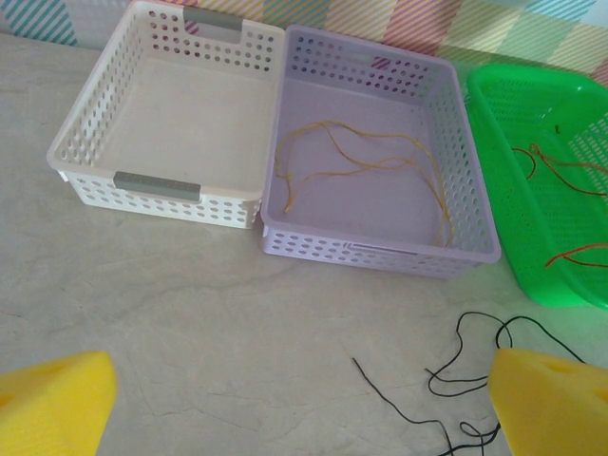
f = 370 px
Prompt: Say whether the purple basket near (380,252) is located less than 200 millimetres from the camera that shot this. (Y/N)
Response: N

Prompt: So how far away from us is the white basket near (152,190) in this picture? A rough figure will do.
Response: 354 millimetres

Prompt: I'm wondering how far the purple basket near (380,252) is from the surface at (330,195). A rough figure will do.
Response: 123 millimetres

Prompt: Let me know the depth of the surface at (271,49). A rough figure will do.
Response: 532 millimetres

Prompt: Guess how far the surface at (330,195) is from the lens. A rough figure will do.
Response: 482 millimetres

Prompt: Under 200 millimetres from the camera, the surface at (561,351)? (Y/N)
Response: N

